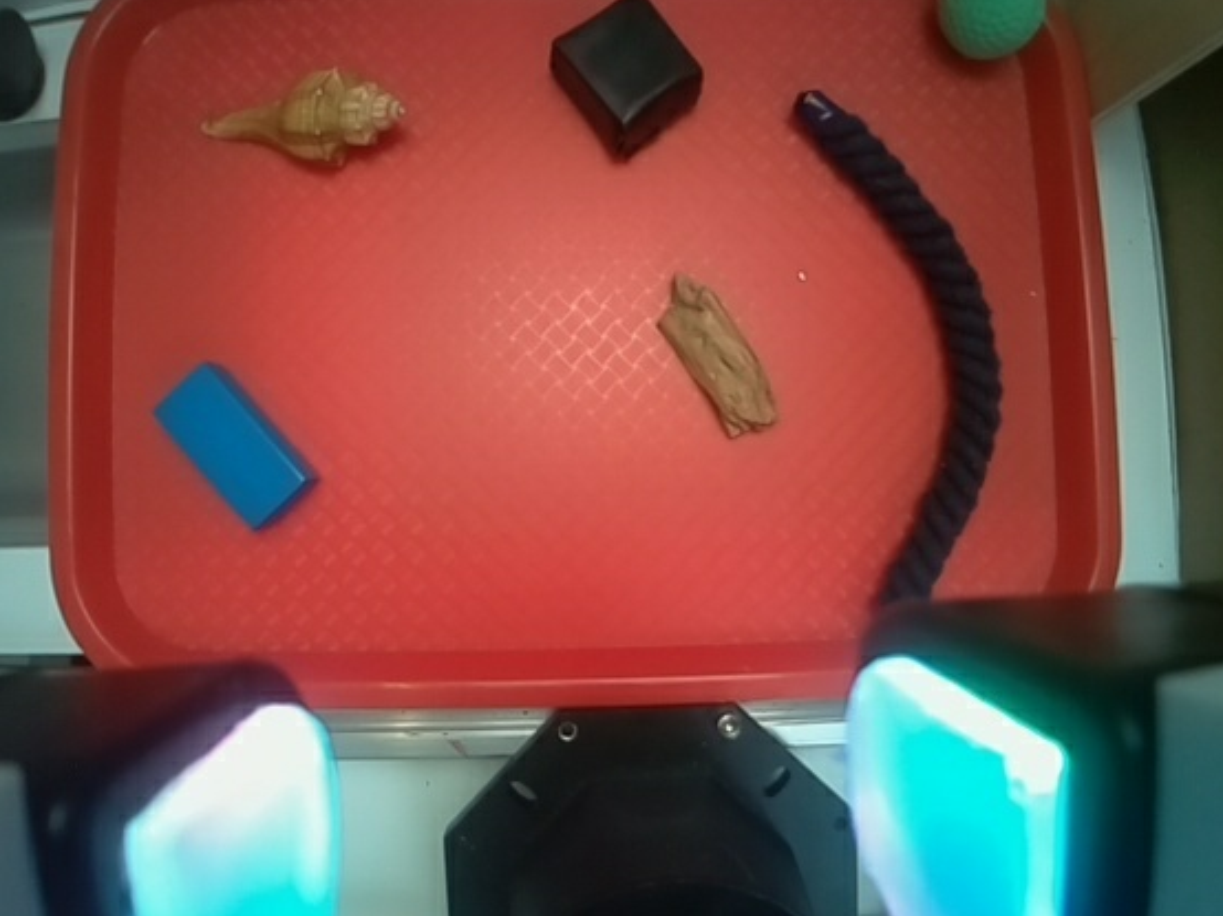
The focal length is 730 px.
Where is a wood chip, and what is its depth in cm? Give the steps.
Position in the image: (720, 358)
Opposite edges: (672, 288), (763, 426)
Size in pixels = sqrt((763 - 672)^2 + (426 - 288)^2) = 165 px
Actual size ≈ 6.2 cm
Distance = focal length * actual size / size in pixels = 730 * 6.2 / 165 = 27.4 cm
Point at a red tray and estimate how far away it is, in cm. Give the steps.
Position in the image: (477, 643)
Opposite edges: (53, 322), (1101, 304)
Size in pixels = sqrt((1101 - 53)^2 + (322 - 304)^2) = 1048 px
Actual size ≈ 40.4 cm
Distance = focal length * actual size / size in pixels = 730 * 40.4 / 1048 = 28.1 cm
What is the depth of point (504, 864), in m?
0.264
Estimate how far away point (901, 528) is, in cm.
28.3
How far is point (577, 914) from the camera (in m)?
0.196
